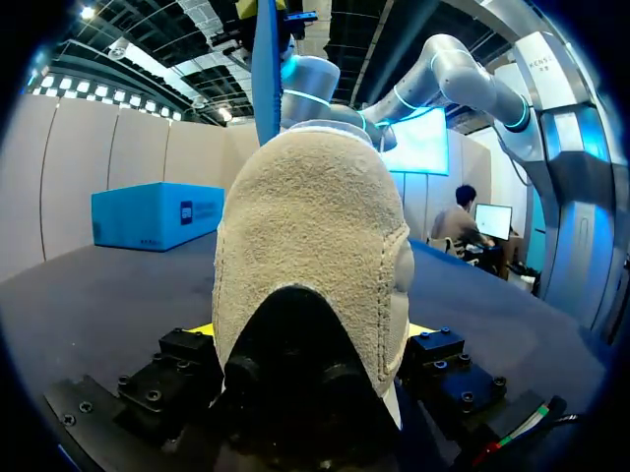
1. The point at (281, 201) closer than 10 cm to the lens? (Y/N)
Y
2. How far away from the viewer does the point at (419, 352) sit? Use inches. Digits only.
2.4
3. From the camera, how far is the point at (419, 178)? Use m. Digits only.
1.779
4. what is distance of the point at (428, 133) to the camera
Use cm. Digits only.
144.3
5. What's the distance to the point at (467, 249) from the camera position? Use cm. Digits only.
164.1
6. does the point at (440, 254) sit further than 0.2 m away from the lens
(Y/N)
Y
